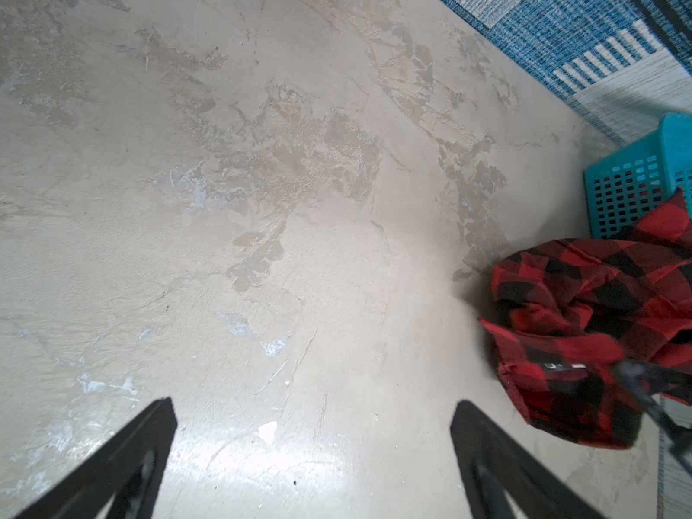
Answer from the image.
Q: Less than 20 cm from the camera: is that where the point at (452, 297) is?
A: no
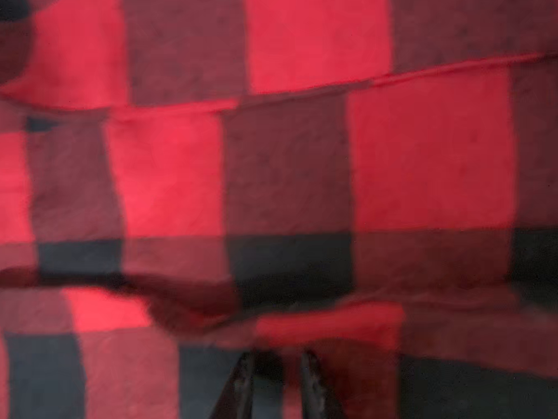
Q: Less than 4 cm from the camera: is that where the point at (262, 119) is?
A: no
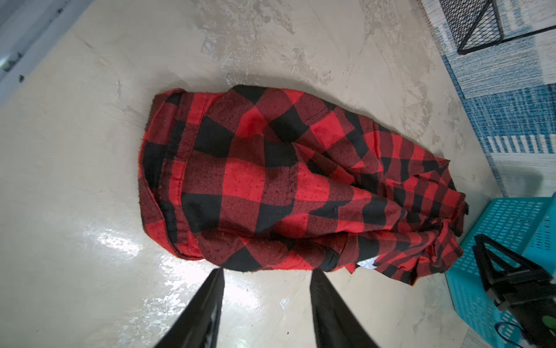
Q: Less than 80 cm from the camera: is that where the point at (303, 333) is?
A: yes
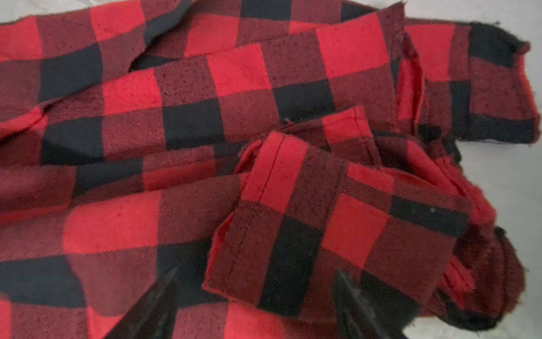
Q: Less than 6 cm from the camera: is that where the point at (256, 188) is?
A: no
